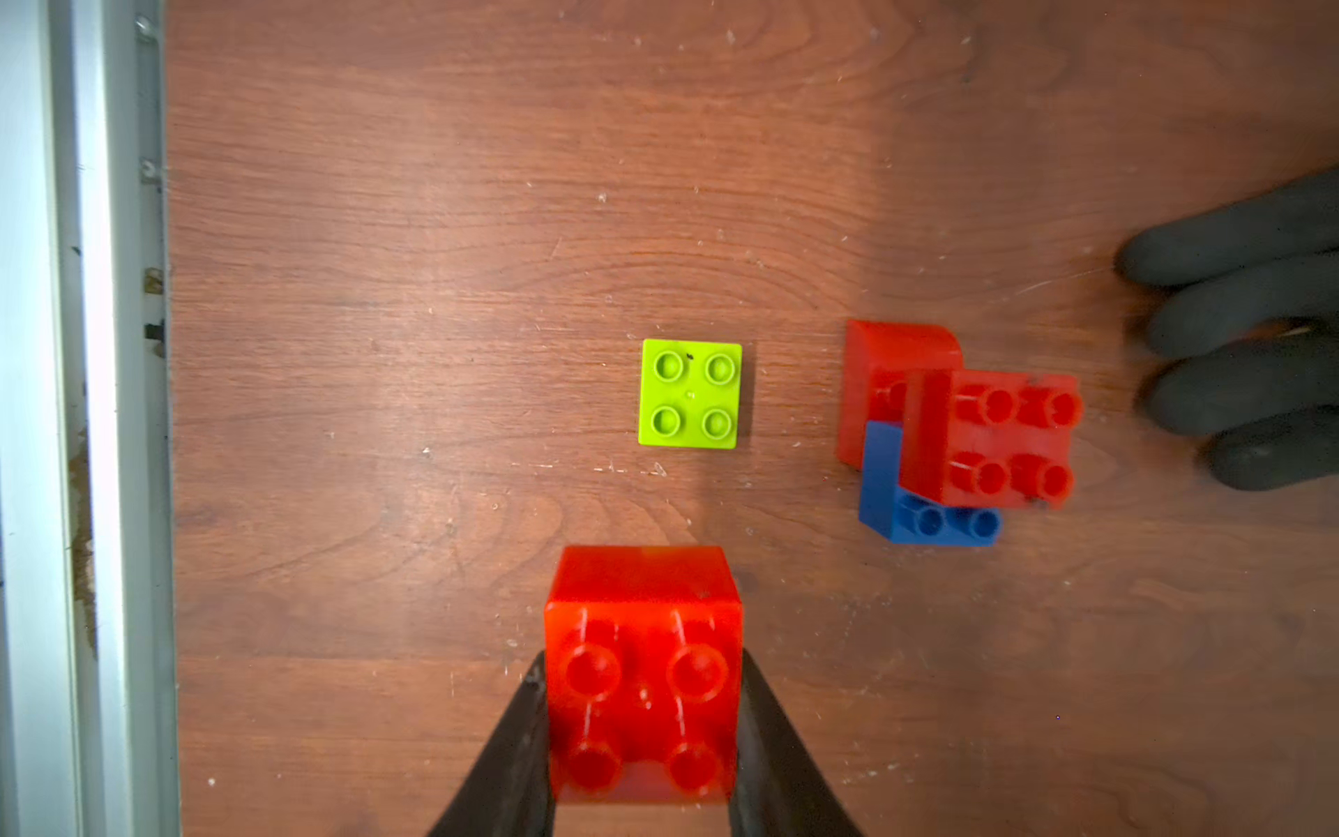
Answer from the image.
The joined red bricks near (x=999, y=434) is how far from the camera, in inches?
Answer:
4.6 in
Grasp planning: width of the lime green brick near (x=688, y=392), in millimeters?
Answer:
32 mm
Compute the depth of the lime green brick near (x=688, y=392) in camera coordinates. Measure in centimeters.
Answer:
15.1 cm
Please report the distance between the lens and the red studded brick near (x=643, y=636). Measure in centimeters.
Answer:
7.5 cm
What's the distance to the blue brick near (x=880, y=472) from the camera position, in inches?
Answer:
5.6 in
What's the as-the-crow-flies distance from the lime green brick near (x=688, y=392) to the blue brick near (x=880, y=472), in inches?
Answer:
2.5 in
